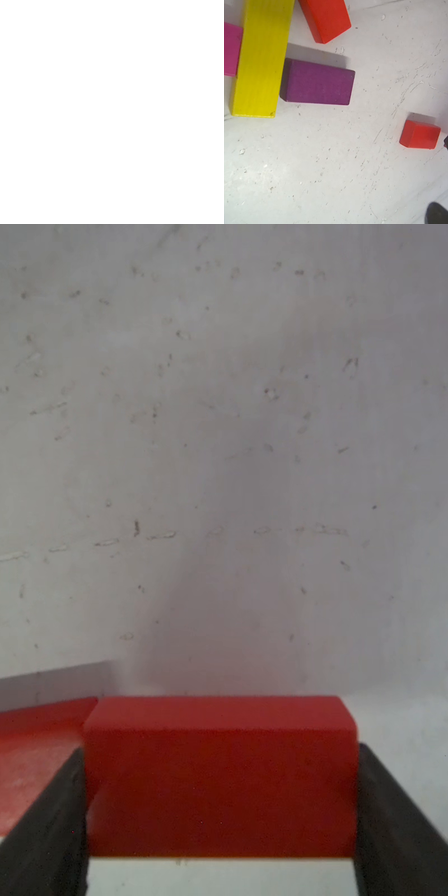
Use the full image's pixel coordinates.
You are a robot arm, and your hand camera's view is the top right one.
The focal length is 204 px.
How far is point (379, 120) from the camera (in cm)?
22.3
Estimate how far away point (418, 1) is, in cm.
21.1
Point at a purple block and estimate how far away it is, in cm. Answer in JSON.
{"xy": [318, 83], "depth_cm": 15.7}
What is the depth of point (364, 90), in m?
0.201
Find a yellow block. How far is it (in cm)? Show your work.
Location: (265, 39)
Edges: (242, 37), (287, 44)
Apparent size = √((287 − 242)² + (44 − 37)²) = 46 px
Physical size ≈ 2.8 cm
Depth = focal length × physical size / apparent size = 204 × 2.8 / 46 = 12.4 cm
